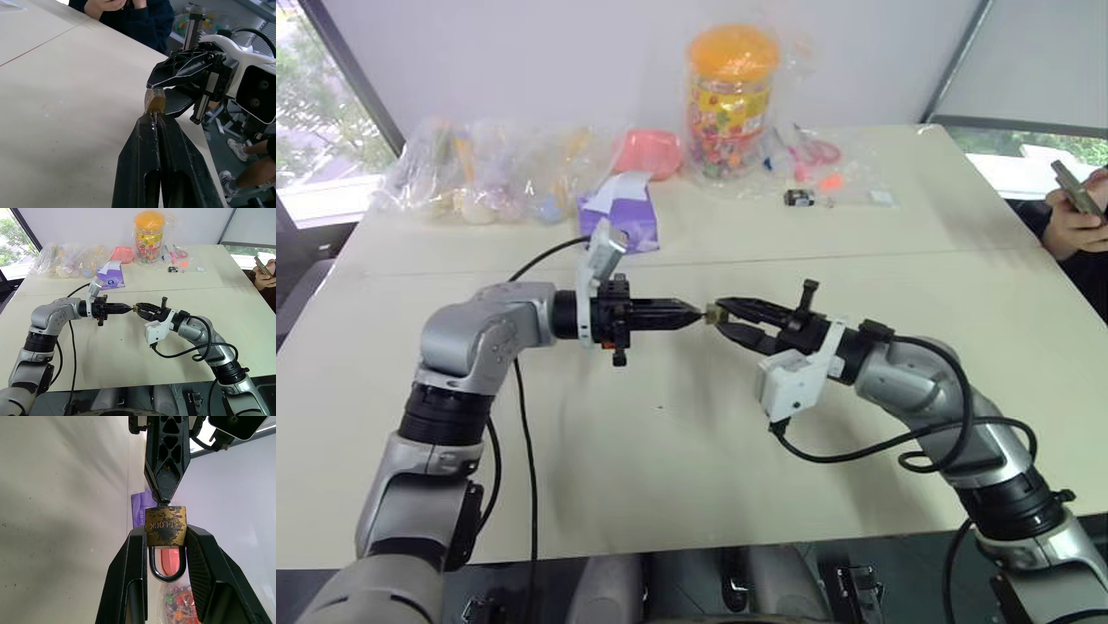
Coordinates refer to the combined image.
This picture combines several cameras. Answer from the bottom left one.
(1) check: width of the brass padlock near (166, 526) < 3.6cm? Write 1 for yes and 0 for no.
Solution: 1
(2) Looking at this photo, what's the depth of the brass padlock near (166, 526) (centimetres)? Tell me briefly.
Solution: The brass padlock near (166, 526) lies at roughly 9.5cm from the camera.
